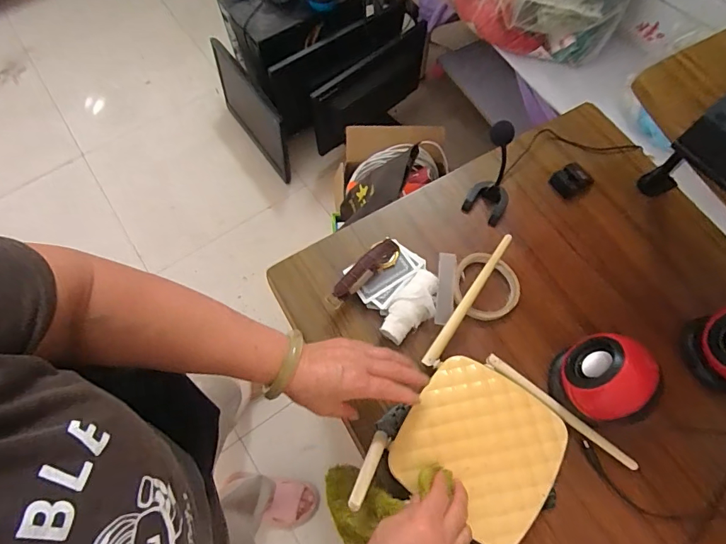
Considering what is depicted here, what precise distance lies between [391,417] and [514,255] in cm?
28.8

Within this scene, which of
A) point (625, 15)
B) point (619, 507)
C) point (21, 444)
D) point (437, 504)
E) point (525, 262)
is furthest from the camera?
point (625, 15)

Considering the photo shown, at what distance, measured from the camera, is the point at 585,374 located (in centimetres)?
49.2

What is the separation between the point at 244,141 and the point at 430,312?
1257 millimetres

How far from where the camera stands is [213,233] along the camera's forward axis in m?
1.502

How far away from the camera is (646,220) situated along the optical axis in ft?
2.189

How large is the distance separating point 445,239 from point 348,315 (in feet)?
0.601

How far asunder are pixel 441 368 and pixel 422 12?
1.330m

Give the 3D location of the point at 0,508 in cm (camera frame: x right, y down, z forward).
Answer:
(-15.6, 10.2, 18.8)

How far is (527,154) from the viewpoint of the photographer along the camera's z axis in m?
0.669

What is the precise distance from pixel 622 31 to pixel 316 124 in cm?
90.7

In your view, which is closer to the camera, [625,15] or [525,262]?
[525,262]

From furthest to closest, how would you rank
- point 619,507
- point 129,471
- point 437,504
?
1. point 619,507
2. point 437,504
3. point 129,471

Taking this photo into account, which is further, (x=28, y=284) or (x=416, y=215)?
(x=416, y=215)

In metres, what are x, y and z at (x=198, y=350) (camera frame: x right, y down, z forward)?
(-0.146, 0.070, 0.388)

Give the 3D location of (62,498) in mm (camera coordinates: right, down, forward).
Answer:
(-145, 109, 210)

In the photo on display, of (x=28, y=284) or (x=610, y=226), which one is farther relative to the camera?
(x=610, y=226)

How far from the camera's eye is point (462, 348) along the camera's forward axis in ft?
1.824

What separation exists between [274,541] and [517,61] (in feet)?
4.362

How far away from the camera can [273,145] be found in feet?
4.673

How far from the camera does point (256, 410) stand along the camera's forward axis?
121.7 centimetres

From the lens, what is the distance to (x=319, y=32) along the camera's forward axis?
131.8cm

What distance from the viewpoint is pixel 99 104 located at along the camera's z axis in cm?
228.3
